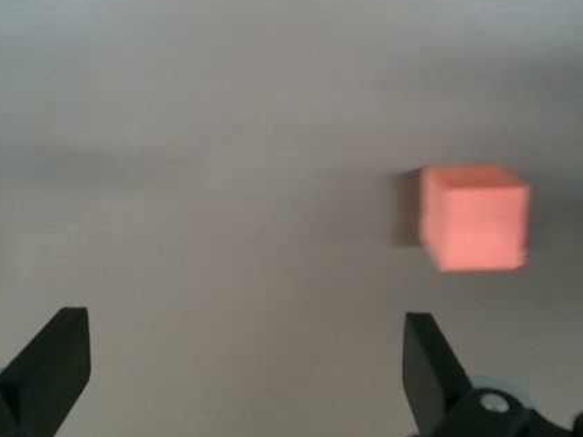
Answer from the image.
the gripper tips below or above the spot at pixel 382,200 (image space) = below
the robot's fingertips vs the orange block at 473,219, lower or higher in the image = lower
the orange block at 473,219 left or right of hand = right
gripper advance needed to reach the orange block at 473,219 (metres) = 0.219
